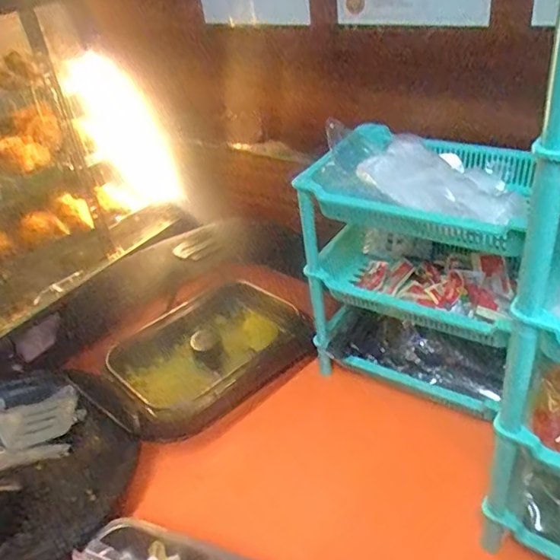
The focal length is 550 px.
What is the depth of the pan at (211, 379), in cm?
90.1
